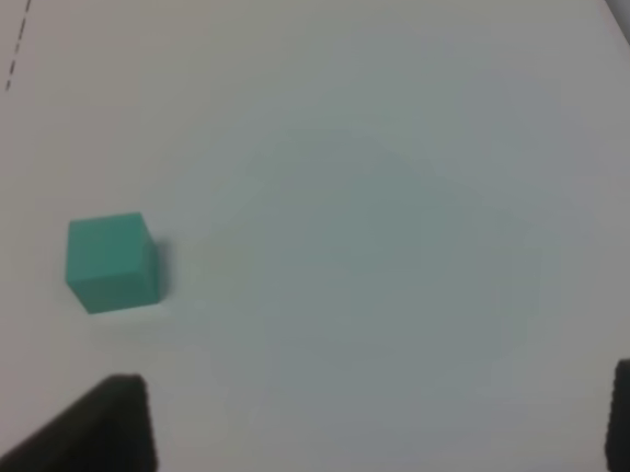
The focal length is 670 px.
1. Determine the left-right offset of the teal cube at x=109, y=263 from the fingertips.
Estimate: 132 millimetres left.
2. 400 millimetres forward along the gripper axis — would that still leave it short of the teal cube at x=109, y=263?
No.
